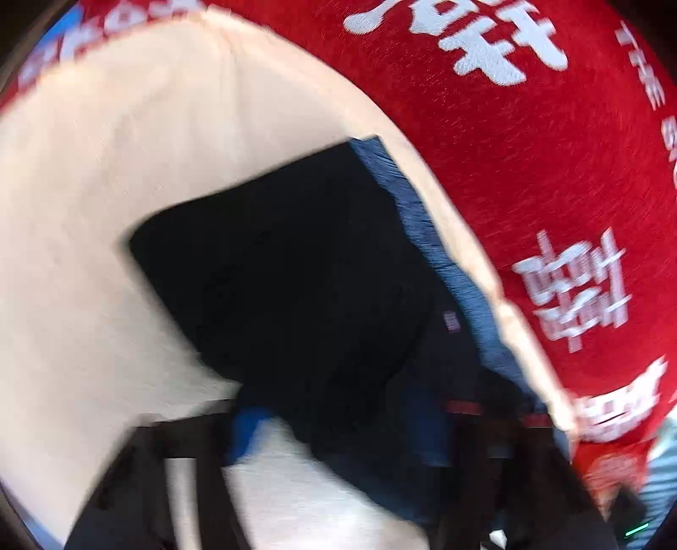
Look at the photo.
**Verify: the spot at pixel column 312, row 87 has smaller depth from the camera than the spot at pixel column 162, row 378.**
No

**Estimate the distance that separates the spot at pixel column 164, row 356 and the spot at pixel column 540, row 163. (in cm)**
~29.7 centimetres

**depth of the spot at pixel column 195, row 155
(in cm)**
12.5 centimetres or so.

